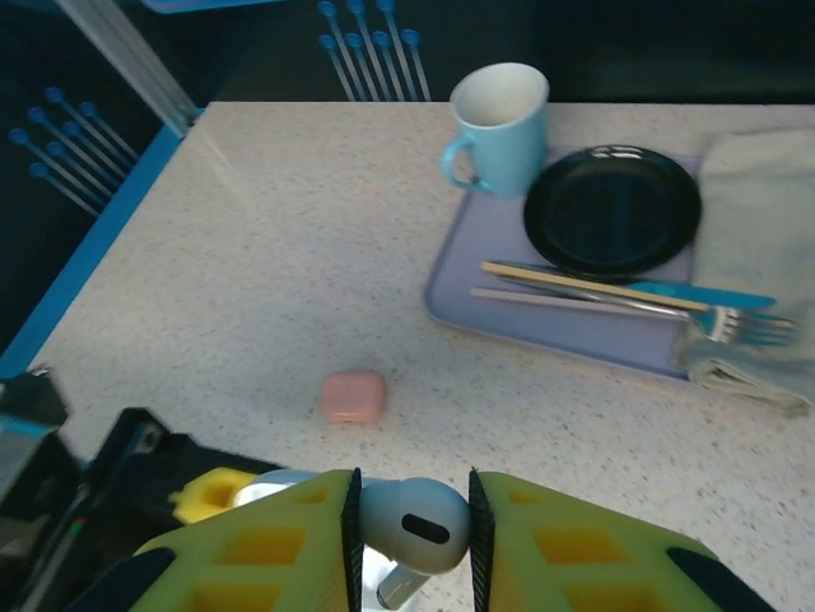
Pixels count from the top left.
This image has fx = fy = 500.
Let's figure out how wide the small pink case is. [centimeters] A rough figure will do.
about 6 centimeters

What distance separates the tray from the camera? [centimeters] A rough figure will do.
about 44 centimeters

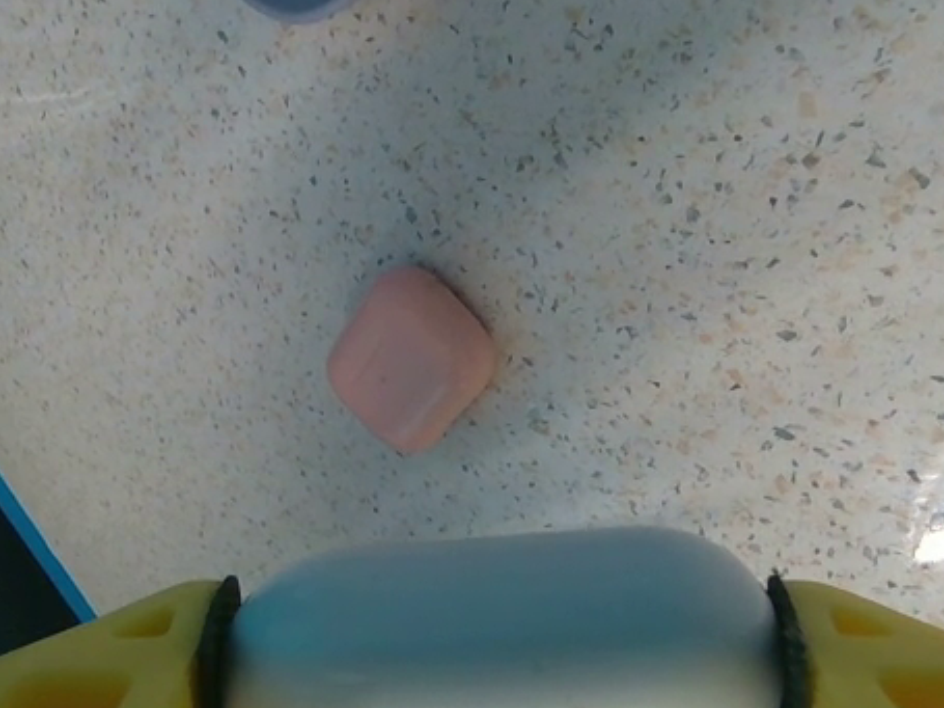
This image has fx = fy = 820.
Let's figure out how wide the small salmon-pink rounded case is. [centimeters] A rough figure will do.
about 4 centimeters

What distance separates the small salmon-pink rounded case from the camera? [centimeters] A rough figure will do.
about 23 centimeters

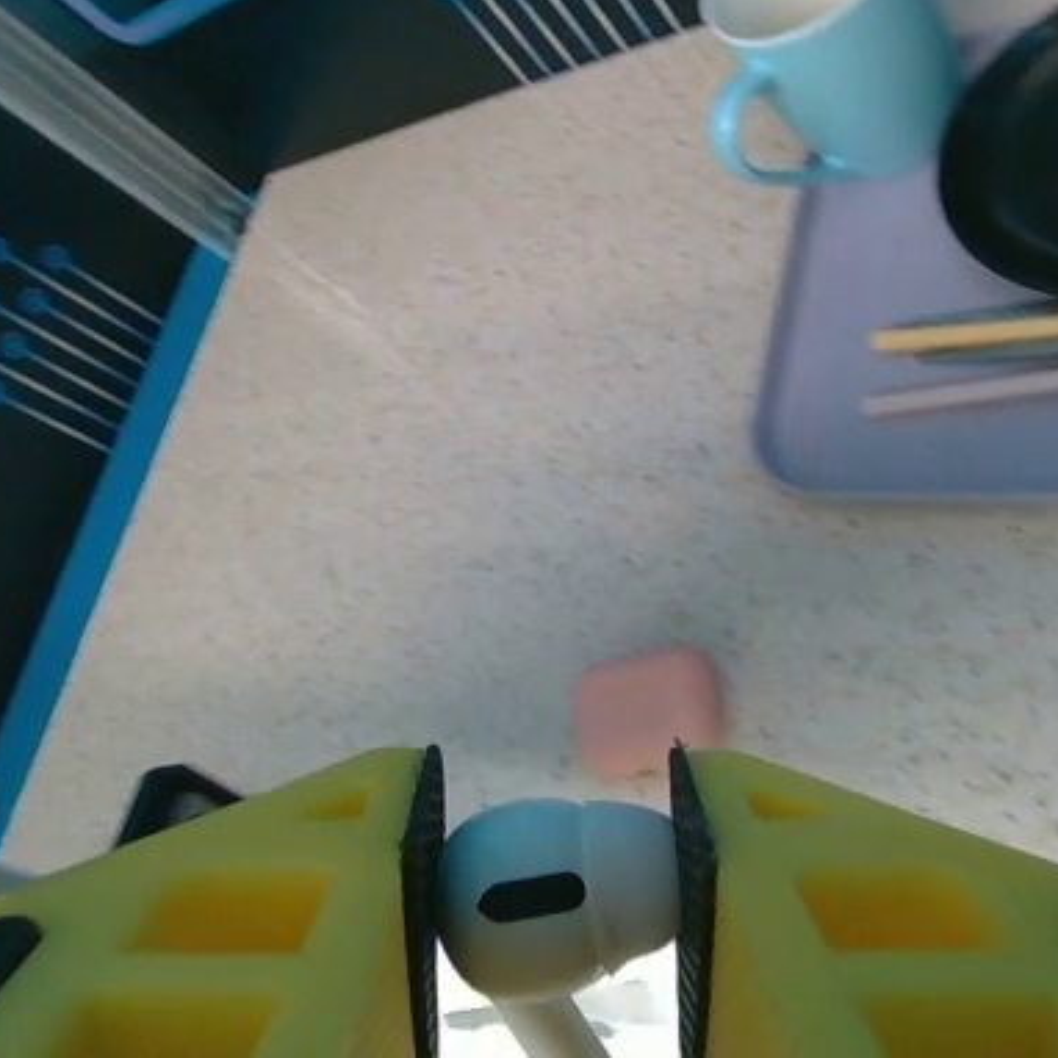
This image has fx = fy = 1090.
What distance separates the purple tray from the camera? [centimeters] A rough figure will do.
about 39 centimeters

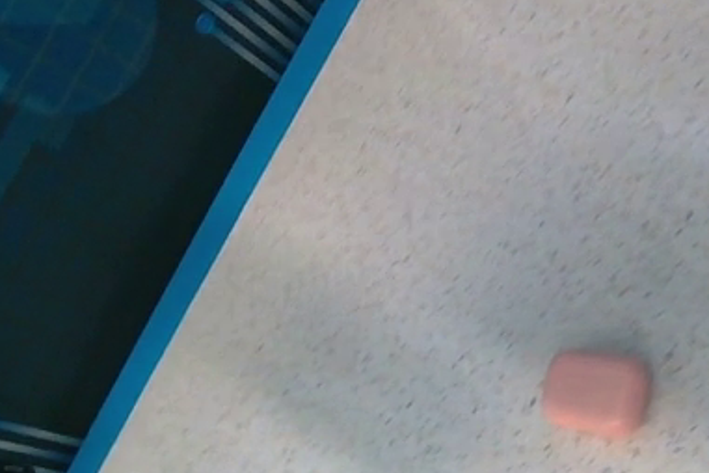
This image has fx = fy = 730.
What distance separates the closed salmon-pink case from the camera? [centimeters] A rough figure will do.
about 39 centimeters

